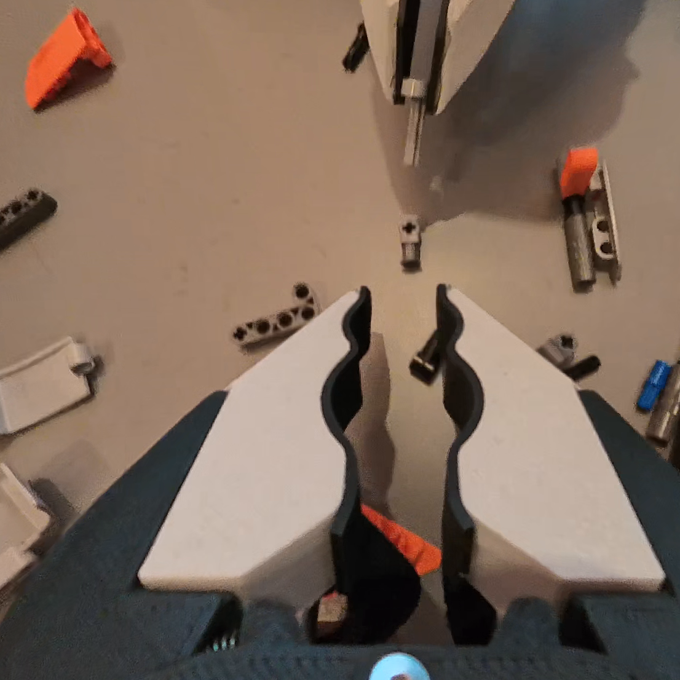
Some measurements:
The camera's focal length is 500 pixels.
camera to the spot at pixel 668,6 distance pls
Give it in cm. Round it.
18 centimetres
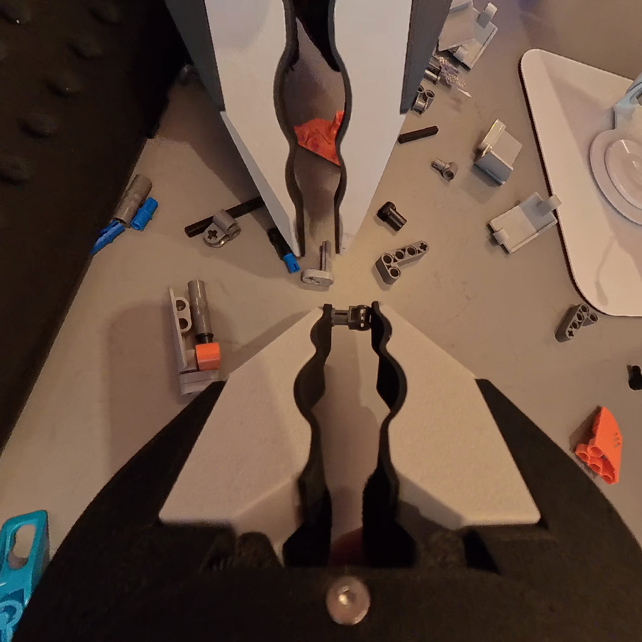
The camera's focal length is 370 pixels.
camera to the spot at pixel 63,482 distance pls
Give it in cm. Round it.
14 centimetres
